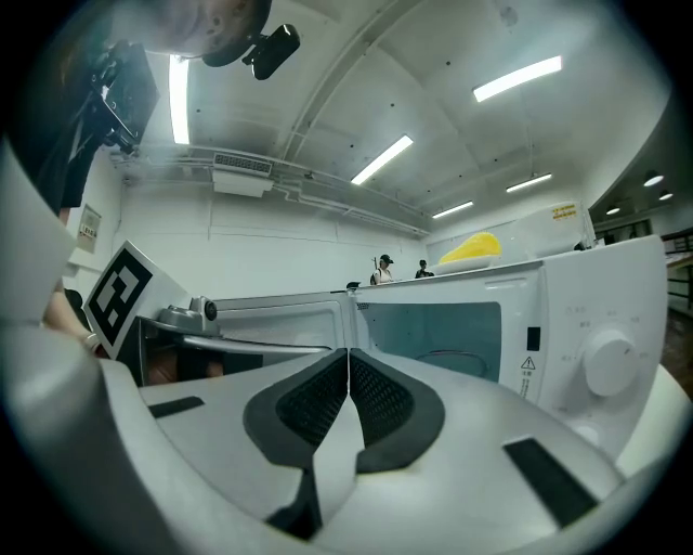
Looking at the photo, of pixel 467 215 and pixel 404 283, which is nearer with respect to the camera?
pixel 404 283

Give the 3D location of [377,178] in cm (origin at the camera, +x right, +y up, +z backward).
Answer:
(61.4, 210.4, -327.8)

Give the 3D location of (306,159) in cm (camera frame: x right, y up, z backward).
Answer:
(-81.2, 218.0, -270.9)

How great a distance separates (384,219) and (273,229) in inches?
104.07

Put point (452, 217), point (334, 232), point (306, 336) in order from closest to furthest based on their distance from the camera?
1. point (306, 336)
2. point (334, 232)
3. point (452, 217)

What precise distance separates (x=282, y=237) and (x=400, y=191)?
9.862 feet

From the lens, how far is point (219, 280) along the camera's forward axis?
7.538 feet

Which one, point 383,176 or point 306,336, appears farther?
point 383,176

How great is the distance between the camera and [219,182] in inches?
82.63

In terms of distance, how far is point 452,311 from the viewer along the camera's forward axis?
398 millimetres

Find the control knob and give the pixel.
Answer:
(609, 362)

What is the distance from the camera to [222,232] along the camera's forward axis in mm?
2399

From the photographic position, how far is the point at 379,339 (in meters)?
0.401

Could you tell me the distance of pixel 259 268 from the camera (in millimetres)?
2669

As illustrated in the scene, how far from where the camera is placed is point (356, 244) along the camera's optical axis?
12.560 ft

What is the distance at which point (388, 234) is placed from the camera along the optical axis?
4419 mm

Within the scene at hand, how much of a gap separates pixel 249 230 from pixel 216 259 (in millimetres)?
783

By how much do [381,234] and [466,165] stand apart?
260.5 centimetres
